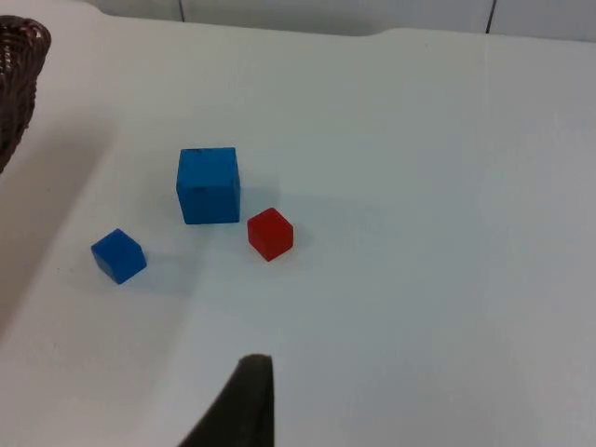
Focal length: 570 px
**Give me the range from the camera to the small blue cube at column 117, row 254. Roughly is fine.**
18 inches from the camera.

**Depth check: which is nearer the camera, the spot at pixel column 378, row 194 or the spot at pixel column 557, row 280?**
The spot at pixel column 557, row 280.

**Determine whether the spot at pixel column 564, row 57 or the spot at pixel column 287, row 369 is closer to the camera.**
Should be the spot at pixel column 287, row 369.

